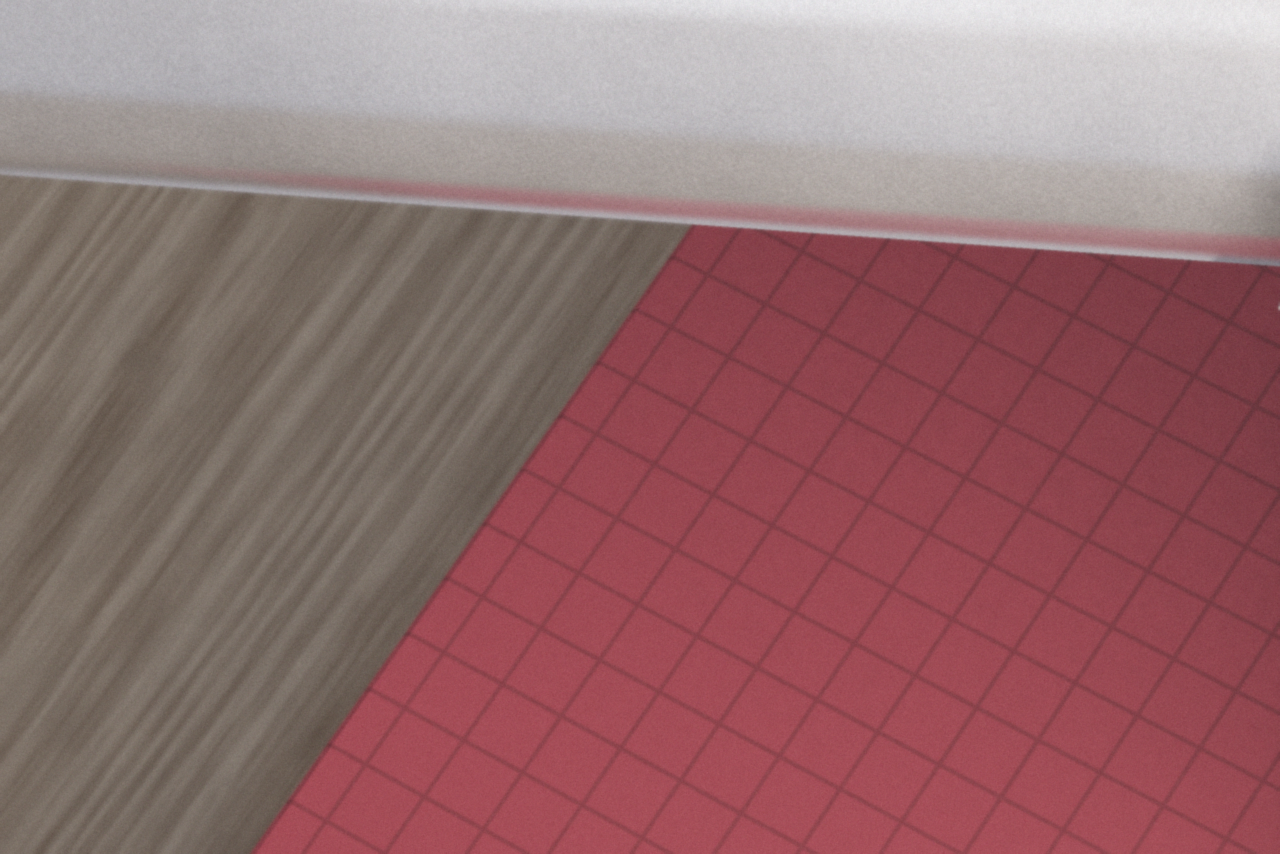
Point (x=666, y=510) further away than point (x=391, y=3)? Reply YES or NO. YES
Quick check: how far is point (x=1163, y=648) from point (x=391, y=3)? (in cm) approx. 47 cm
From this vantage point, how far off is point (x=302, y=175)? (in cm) approx. 92 cm
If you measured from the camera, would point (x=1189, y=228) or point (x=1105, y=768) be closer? point (x=1189, y=228)
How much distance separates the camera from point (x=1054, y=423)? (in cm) approx. 135 cm
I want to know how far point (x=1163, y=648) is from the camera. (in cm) approx. 132 cm
